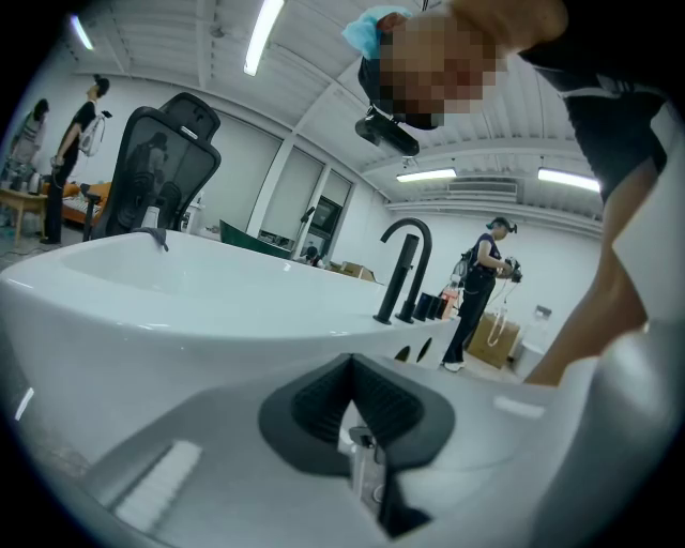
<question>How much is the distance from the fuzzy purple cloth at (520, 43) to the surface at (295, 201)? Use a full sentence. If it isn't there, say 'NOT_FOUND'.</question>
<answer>NOT_FOUND</answer>
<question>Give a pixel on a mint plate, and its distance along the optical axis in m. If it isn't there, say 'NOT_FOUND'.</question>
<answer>NOT_FOUND</answer>
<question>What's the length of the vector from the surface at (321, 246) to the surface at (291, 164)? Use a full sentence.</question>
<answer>The distance from the surface at (321, 246) to the surface at (291, 164) is 1.9 meters.</answer>
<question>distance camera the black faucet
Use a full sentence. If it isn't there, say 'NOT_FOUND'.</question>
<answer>The range from the camera to the black faucet is 0.3 meters.</answer>
